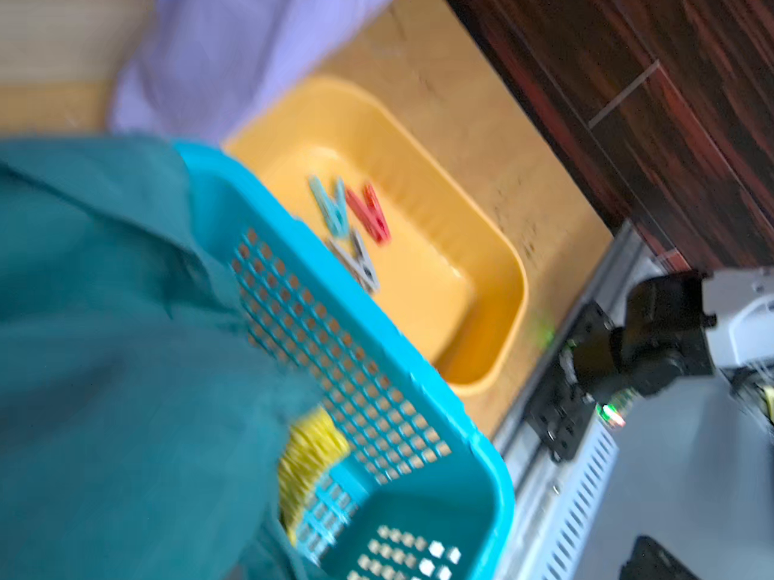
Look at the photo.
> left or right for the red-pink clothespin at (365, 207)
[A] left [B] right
[A] left
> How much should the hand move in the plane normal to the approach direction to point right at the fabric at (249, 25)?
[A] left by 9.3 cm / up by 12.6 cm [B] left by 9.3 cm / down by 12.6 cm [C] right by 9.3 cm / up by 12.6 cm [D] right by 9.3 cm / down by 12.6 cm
[A] left by 9.3 cm / up by 12.6 cm
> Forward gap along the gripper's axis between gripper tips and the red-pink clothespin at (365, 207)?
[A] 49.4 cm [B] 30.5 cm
[B] 30.5 cm
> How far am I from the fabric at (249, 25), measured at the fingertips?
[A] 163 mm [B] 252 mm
[B] 252 mm
